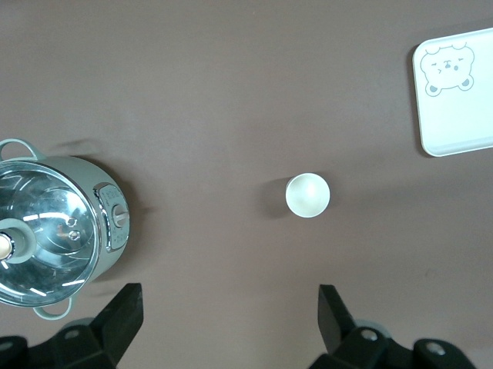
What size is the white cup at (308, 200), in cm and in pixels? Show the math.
Physical span ≈ 7.8 cm
Edges: (308, 173), (308, 217)
Span in pixels = 217 - 173 = 44 px
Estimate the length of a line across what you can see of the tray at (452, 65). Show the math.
Physical span ≈ 22.1 cm
Edges: (451, 36), (464, 152)
Span in pixels = √((464 - 451)² + (152 - 36)²) = 117 px
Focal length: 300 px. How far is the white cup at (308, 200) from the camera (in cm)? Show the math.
Distance = focal length · physical span / span in pixels = 300 · 7.8 / 44 = 53.2 cm
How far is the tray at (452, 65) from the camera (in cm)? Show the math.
Distance = focal length · physical span / span in pixels = 300 · 22.1 / 117 = 56.7 cm
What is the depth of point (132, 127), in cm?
58.5
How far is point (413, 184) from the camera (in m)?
0.598
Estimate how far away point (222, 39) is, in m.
0.565
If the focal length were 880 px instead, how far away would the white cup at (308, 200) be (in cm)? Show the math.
Distance = focal length · physical span / span in pixels = 880 · 7.8 / 44 = 156.0 cm
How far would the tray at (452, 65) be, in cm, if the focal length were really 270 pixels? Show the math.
Distance = focal length · physical span / span in pixels = 270 · 22.1 / 117 = 51.0 cm
